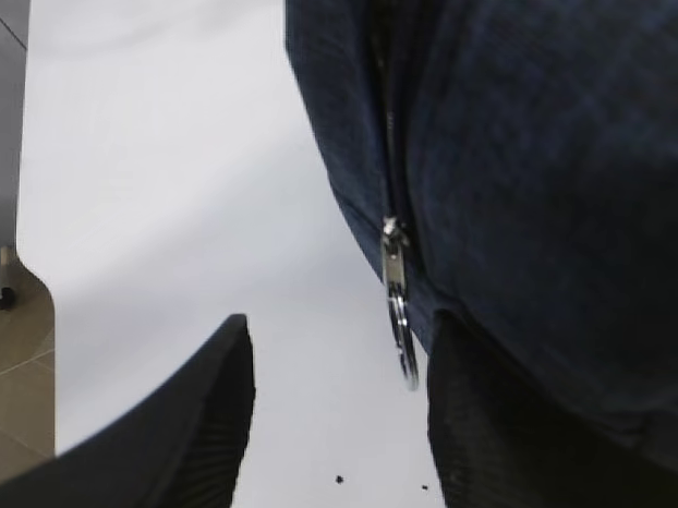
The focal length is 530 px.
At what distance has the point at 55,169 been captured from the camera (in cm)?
34.8

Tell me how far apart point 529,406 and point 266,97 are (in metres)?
0.28

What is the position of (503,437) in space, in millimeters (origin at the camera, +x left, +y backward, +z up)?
(-22, -74, -25)

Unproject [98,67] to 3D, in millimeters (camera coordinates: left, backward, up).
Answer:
(184, -410, 144)

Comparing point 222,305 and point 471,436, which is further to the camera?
point 222,305

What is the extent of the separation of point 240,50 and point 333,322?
0.755ft

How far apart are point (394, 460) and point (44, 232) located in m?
0.24

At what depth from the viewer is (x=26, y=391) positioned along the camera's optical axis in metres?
1.25

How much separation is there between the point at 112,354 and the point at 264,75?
0.640ft

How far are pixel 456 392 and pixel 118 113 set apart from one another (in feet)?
1.12

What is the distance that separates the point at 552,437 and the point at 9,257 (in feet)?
5.47

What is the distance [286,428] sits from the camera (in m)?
0.21

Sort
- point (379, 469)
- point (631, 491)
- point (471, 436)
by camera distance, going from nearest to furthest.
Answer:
point (631, 491) < point (471, 436) < point (379, 469)

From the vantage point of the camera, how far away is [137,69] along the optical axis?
39.2 centimetres

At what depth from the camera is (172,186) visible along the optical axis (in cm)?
30.7

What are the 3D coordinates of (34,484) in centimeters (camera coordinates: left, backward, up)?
(3.5, -6.3, -2.7)

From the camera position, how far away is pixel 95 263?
288 millimetres

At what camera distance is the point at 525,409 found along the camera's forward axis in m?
0.08

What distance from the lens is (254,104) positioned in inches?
12.97

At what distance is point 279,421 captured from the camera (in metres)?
0.21

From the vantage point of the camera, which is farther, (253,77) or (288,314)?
(253,77)

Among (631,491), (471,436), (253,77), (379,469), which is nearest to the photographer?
(631,491)

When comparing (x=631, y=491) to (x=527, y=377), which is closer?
(x=631, y=491)
